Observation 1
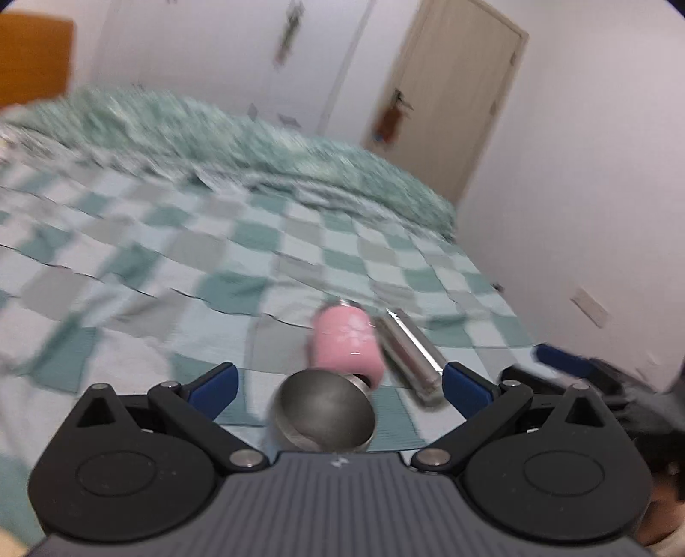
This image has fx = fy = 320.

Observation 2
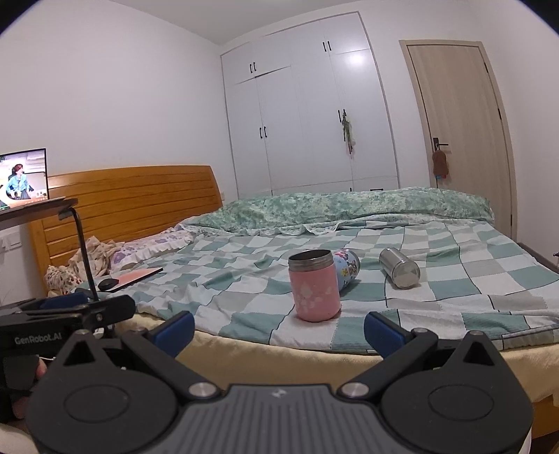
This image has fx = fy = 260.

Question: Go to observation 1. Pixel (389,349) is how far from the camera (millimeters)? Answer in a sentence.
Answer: Pixel (389,349) sits about 451 millimeters away.

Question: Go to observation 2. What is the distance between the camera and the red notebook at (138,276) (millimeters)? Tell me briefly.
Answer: Maybe 881 millimeters.

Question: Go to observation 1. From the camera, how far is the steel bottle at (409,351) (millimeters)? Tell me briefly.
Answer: Approximately 427 millimeters.

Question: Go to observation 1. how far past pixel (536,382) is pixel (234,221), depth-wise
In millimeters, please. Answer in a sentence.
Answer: My estimate is 491 millimeters.

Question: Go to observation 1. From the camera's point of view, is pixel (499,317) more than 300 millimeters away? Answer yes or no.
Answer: Yes.

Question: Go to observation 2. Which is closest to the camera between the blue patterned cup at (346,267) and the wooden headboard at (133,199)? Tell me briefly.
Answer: The blue patterned cup.

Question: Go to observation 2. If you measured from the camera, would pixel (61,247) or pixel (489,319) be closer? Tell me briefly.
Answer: Pixel (489,319).

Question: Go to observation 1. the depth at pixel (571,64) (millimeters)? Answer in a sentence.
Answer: Its depth is about 1304 millimeters.

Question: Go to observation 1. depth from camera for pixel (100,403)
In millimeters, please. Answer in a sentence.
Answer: The camera is 71 millimeters from pixel (100,403).

